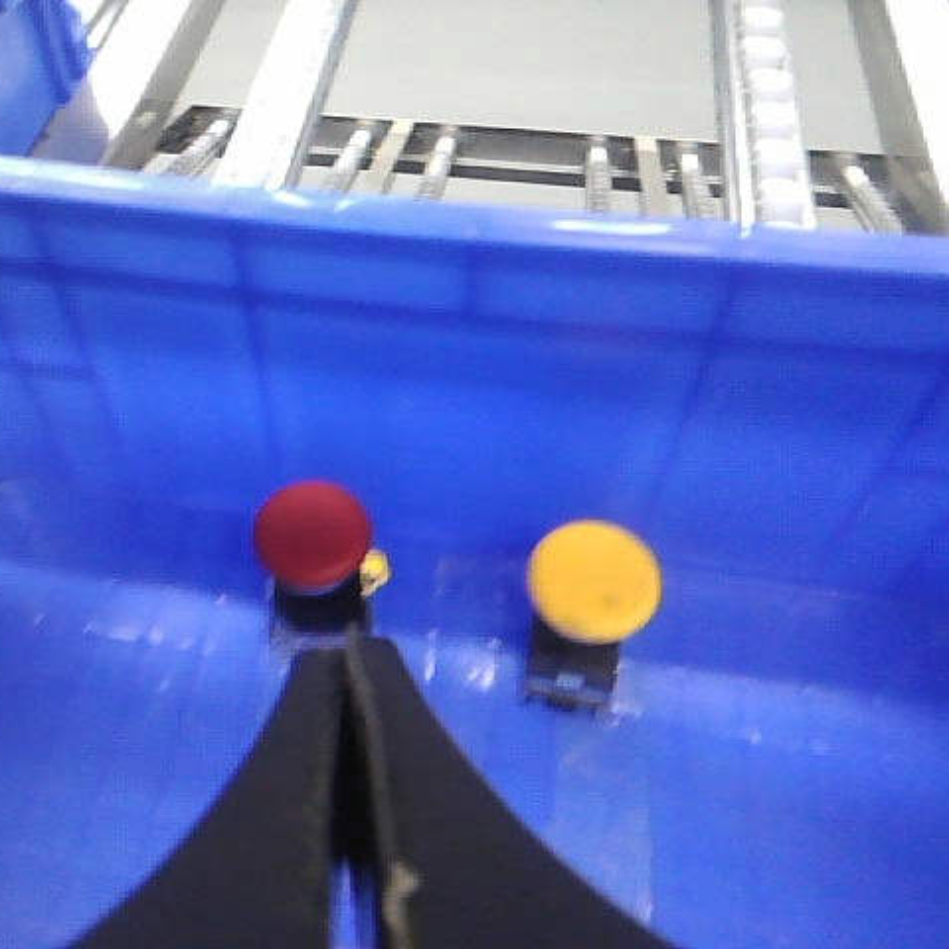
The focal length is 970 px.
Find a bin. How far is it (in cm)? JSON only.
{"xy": [6, 406], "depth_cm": 36.7}
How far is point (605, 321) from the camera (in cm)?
27.4
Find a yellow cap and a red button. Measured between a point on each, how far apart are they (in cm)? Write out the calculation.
Yellow cap: pixel (596, 584), depth ≈ 28.5 cm
Red button: pixel (315, 528), depth ≈ 30.3 cm
Difference in the image plane ≈ 8.4 cm
Depth difference = 30.3 − 28.5 = 1.8 cm
Total distance = √(difference in the image plane² + depth difference²) = √(8.4² + 1.8²) = 8.6 cm
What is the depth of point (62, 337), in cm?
32.8
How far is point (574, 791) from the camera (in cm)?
31.9
